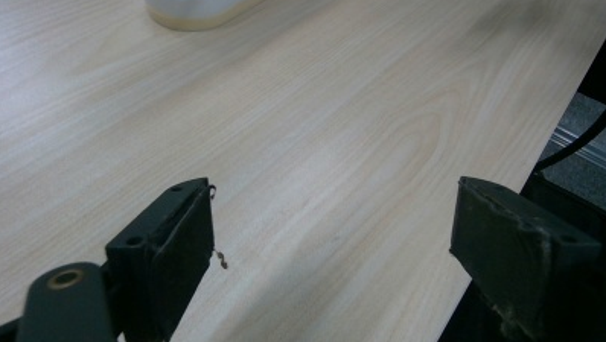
Give me the depth of the spot at (519, 11).
1: 62.9 cm
2: 28.8 cm
Answer: 2: 28.8 cm
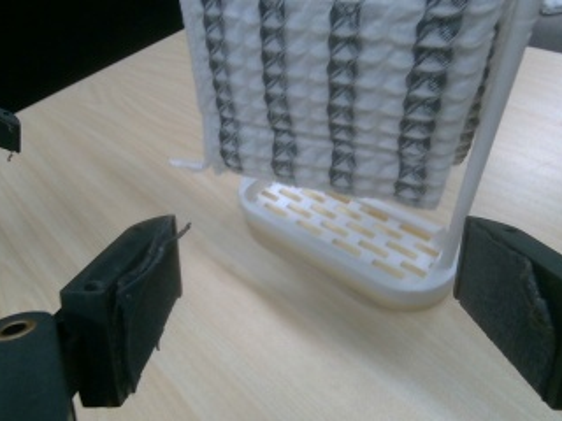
Give me the depth of the white drying rack located at (350, 255).
1: 41.4 cm
2: 25.5 cm
3: 67.2 cm
Answer: 2: 25.5 cm
